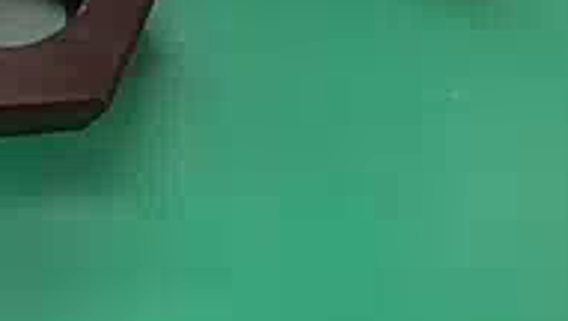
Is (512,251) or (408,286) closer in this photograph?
(408,286)

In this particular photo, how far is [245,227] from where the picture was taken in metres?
0.244

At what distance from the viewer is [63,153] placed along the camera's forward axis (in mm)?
216

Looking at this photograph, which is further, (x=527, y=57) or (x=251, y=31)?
(x=527, y=57)

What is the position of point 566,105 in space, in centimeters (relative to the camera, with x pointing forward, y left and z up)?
(32.8, -13.9, 2.7)

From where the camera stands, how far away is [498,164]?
0.305 meters

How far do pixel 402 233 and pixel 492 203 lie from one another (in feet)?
0.171

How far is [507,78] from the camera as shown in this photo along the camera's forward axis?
12.26 inches

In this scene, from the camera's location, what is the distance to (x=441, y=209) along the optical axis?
0.943 ft

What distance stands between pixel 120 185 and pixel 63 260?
32mm

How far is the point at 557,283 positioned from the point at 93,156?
9.04 inches

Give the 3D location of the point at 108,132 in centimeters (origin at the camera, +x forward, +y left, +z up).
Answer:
(22.4, 6.2, 1.0)

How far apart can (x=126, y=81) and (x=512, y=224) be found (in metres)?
0.190

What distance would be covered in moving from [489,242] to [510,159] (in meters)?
0.041

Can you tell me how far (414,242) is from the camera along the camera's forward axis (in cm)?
27.9

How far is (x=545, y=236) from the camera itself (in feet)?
1.035

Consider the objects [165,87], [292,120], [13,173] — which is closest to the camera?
[13,173]

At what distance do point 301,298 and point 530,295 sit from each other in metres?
0.124

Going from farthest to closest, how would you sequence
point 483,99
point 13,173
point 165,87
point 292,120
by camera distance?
point 483,99
point 292,120
point 165,87
point 13,173

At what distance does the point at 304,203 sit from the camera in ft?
0.841

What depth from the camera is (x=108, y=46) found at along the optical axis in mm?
178

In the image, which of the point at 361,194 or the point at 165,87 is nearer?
the point at 165,87

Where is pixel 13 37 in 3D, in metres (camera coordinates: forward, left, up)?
(0.210, 0.089, 0.041)
